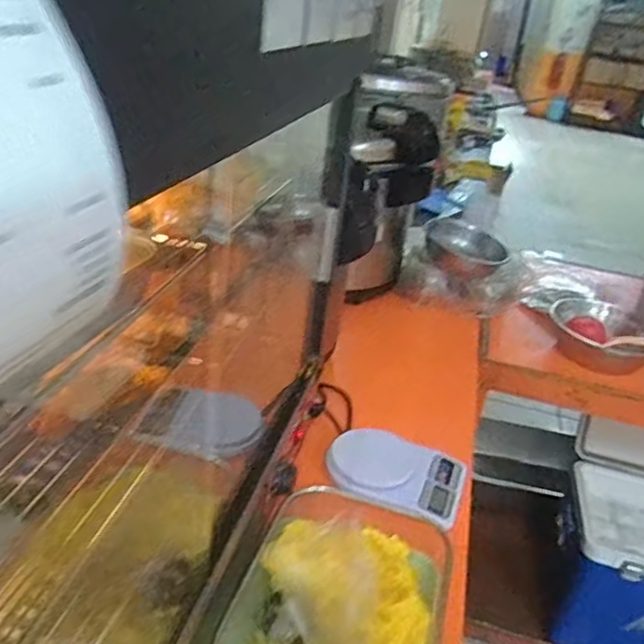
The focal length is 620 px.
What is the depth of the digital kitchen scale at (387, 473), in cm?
90.5
